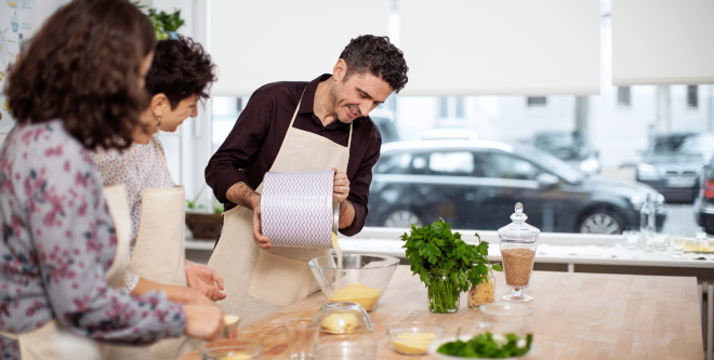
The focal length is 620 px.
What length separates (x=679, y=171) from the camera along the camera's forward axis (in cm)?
328

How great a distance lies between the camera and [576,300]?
1873 millimetres

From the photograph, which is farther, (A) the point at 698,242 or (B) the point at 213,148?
(B) the point at 213,148

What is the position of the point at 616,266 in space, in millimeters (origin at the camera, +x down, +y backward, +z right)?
(431, -3082, 1291)

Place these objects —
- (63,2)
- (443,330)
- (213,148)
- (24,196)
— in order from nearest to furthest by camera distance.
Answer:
(24,196), (443,330), (63,2), (213,148)

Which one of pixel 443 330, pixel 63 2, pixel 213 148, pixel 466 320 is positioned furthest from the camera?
pixel 213 148

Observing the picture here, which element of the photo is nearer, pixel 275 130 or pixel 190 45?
pixel 190 45

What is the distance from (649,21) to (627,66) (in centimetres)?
24

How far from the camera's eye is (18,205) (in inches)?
36.9

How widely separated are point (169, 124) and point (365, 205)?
90cm

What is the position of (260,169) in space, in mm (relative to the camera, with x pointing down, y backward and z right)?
(-37, -2133, -334)

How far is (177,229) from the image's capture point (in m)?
1.55

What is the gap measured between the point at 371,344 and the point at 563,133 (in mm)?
2581

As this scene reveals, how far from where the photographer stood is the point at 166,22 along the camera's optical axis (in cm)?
329

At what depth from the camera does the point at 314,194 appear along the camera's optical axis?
167 cm

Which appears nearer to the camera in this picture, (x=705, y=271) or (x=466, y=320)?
(x=466, y=320)

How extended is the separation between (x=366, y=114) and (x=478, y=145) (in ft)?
5.60

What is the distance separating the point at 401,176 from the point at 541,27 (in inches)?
45.4

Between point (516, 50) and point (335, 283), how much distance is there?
6.75 ft

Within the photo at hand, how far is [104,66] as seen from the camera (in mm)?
938

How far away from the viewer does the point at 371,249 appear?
3.26 m

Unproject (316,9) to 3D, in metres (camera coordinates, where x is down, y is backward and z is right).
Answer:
(-0.95, -3.46, -0.23)

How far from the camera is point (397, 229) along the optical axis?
3.67 metres
